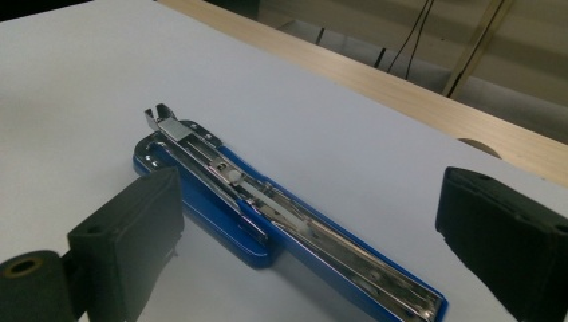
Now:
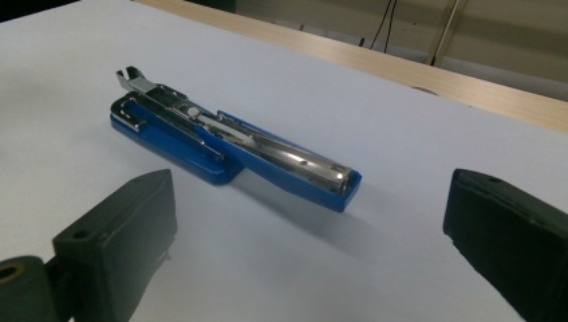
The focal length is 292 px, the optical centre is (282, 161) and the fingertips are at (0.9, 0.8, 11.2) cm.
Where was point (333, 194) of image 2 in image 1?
out of view
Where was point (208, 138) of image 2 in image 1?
[252, 216]
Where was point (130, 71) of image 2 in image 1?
[160, 110]
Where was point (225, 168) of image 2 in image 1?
[268, 250]
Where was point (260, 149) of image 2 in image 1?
[318, 244]
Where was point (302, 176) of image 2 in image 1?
[365, 287]
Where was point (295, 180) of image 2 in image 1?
[359, 293]
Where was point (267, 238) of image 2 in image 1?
out of view
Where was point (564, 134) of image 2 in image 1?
out of view
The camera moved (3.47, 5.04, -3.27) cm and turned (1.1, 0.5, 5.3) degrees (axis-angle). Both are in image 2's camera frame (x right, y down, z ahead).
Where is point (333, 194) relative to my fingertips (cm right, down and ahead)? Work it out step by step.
Same point in image 1: out of view, so can't triangulate
Depth by eye ~ 15.4 cm
Right of the camera = (x - centre x) * depth / focal length = (333 - 282) * 15.4 / 292 = 2.7 cm
Down from the camera = (y - centre y) * depth / focal length = (194 - 161) * 15.4 / 292 = 1.7 cm
Offset = (right, down, depth) - fingertips = (2.7, 1.7, 15.4) - (0.9, 0.8, 11.2) = (1.8, 0.9, 4.2) cm
Between the fingers? no
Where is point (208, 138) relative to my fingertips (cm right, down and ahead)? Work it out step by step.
Same point in image 1: (252, 216)
Lens distortion: small
Without the rotation = (252, 216) rotated by (-1.1, -0.5, -5.3) degrees = (255, 225)
Shift in y = 225 - 138 = 87 px
Pixels from centre = 225 - 161 = 64 px
Depth = (focal length * move down - pixels from centre * move ahead) / shift = (292 * 5.04 - 64 * (-3.27)) / 87 = (1471.68 - (-209.28)) / 87 = 1680.96 / 87 = 19.3 cm
Right of the camera = (x - centre x) * depth / focal length = (208 - 282) * 19.3 / 292 = -4.9 cm
Down from the camera = (y - centre y) * depth / focal length = (138 - 161) * 19.3 / 292 = -1.5 cm
Offset = (right, down, depth) - fingertips = (-4.9, -1.5, 19.3) - (0.9, 0.8, 11.2) = (-5.8, -2.3, 8.1) cm
Between the fingers? no
